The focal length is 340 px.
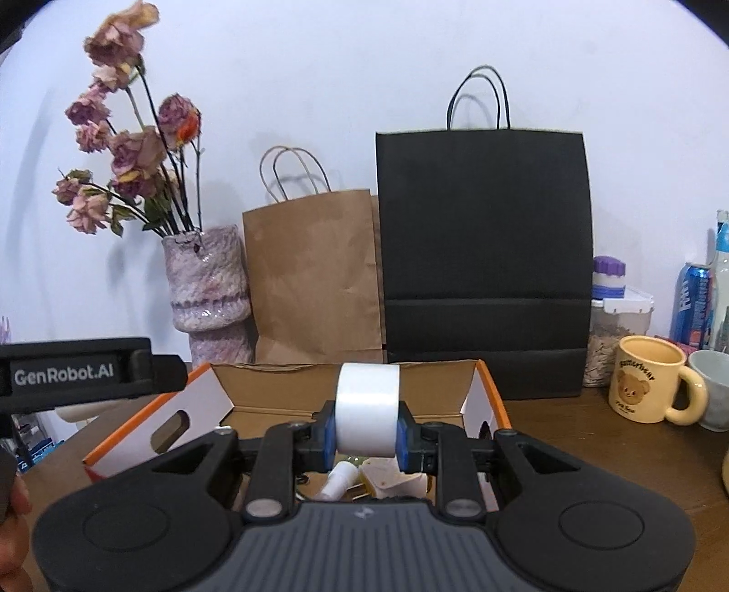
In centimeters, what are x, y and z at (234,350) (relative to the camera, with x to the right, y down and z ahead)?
(-20.5, 3.4, 50.1)

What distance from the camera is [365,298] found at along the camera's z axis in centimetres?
44.9

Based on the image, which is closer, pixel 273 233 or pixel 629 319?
pixel 629 319

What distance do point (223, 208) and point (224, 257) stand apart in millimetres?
133

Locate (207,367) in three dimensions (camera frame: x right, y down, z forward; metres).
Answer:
(-0.200, 0.049, 0.392)

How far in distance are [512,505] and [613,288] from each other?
0.41 meters

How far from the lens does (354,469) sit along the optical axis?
0.26 meters

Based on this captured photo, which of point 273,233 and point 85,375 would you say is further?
point 273,233

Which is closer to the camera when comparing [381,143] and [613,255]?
[381,143]

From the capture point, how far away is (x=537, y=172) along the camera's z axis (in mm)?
314

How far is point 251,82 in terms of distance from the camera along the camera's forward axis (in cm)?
44.1

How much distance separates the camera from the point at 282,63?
16.60 inches

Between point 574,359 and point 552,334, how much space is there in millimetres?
45

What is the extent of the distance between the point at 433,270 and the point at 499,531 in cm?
34.7

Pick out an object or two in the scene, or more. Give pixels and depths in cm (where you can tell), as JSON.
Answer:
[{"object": "white tape roll", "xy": [367, 404], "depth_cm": 11.8}, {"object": "small white bottle", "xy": [337, 484], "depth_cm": 25.2}, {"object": "yellow bear mug", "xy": [647, 385], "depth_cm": 27.4}, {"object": "blue can", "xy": [693, 300]}]

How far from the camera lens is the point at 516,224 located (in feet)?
1.11

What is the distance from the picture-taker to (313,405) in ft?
1.29

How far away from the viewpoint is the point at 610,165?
1.223ft
